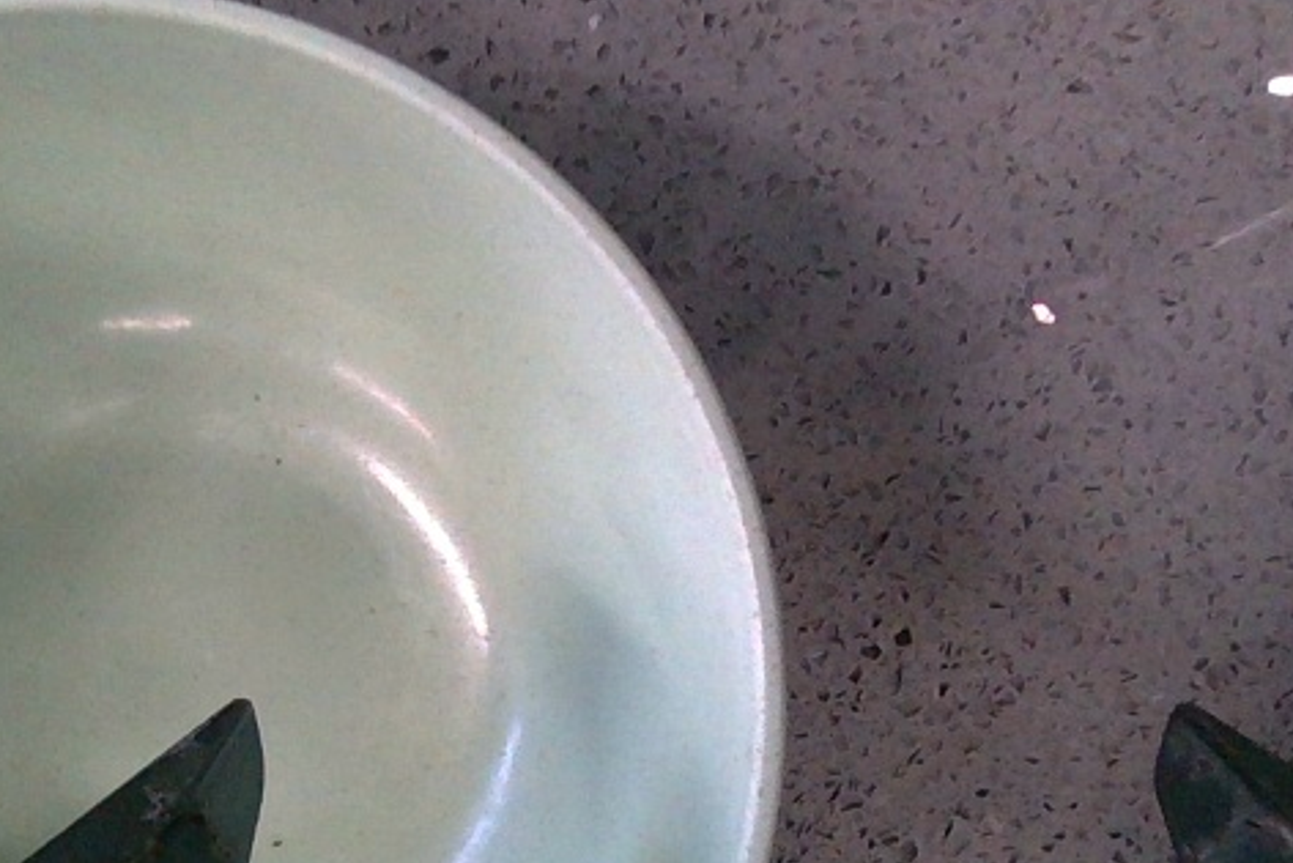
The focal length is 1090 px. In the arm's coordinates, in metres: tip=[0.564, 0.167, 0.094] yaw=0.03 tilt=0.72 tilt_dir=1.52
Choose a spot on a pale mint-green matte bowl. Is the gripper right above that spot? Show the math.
Pale mint-green matte bowl: at (176, 371)
Where the gripper would land: (641, 724)
Offset right in the picture ≈ -0.062 m
Offset up in the picture ≈ 0.046 m
Picture right, in the arm's axes = (cos(yaw), sin(yaw)) = (cos(0.03), sin(0.03)) = (1.000, 0.030)
Picture up, in the arm's axes = (-sin(yaw), cos(yaw)) = (-0.030, 1.000)
Move = offset right × picture right + offset up × picture up = -0.062 × (1.000, 0.030) + 0.046 × (-0.030, 1.000) = (-0.063, 0.044) m
Target = tip + move = (0.564, 0.167) + (-0.063, 0.044) = (0.501, 0.211) m
Distance to move = √((-0.063)² + 0.044²) = 0.077 m
Lined up (within 0.02 m)? 0.077 ≥ 0.02, so no
